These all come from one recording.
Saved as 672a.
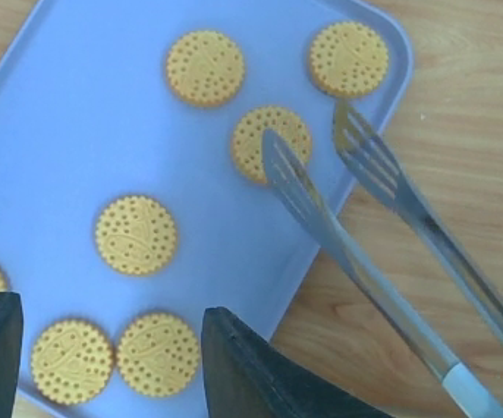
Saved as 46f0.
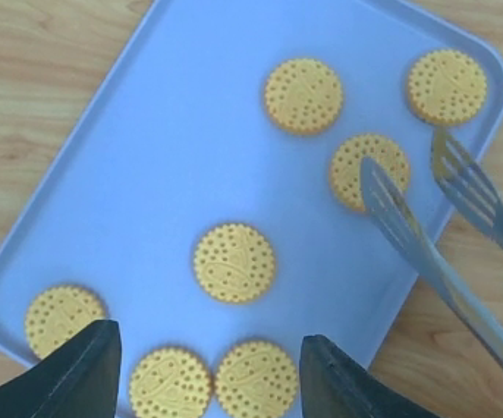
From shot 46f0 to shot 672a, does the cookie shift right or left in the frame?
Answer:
left
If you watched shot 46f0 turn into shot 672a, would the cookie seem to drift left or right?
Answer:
left
